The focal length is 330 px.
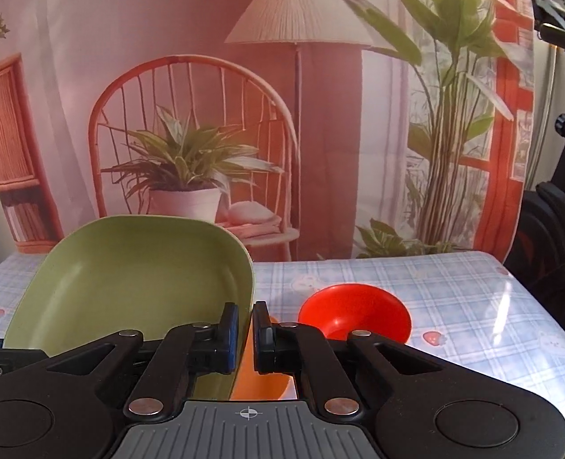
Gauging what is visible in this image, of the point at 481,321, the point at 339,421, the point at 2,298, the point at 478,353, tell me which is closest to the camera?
the point at 339,421

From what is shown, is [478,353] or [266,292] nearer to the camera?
[478,353]

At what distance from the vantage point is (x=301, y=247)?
0.685 meters

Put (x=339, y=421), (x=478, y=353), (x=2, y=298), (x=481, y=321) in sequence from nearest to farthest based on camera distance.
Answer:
1. (x=339, y=421)
2. (x=478, y=353)
3. (x=481, y=321)
4. (x=2, y=298)

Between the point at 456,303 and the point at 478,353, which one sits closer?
the point at 478,353

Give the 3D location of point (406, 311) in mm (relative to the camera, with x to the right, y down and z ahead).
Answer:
(130, 84, 323)

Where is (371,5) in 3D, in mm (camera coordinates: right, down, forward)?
(160, -368, 448)

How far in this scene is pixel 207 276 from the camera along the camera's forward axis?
6.59 inches

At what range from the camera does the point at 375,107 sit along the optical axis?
53.9 cm

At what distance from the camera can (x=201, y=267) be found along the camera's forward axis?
170 mm

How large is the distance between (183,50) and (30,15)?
35.7 cm

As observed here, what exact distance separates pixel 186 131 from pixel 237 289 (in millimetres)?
471

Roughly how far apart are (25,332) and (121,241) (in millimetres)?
78

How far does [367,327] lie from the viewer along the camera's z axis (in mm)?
365

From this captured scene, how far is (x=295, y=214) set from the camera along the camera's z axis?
0.650 metres

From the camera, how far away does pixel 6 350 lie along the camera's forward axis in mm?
116

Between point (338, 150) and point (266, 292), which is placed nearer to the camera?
point (266, 292)

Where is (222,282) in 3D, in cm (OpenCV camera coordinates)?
(-3.0, 2.6, 16.4)

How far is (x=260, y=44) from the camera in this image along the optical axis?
1.588ft

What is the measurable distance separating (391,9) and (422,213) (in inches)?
15.56

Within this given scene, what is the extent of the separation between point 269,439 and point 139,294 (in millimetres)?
137

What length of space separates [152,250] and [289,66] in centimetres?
44.2

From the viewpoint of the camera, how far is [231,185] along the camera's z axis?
0.611 m
